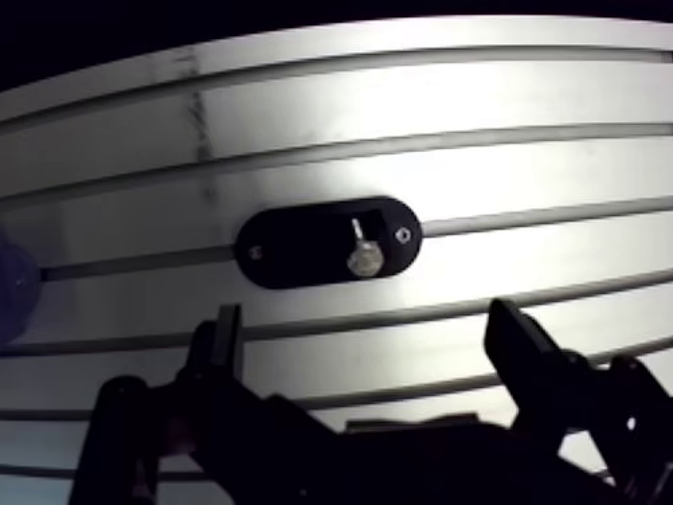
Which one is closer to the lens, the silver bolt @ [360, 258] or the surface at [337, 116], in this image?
The silver bolt @ [360, 258].
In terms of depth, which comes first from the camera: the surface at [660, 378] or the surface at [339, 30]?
The surface at [339, 30].
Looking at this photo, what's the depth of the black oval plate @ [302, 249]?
About 27.5 cm.
